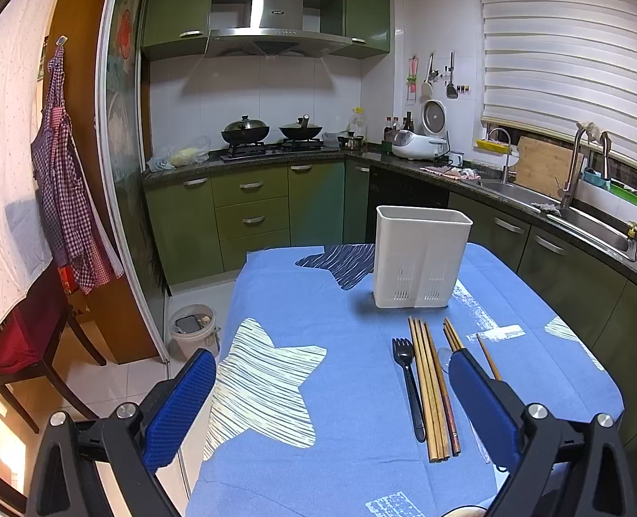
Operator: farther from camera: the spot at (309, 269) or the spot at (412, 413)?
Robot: The spot at (309, 269).
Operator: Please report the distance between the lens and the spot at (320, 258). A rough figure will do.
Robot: About 620 mm.
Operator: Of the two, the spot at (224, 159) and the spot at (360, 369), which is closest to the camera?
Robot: The spot at (360, 369).
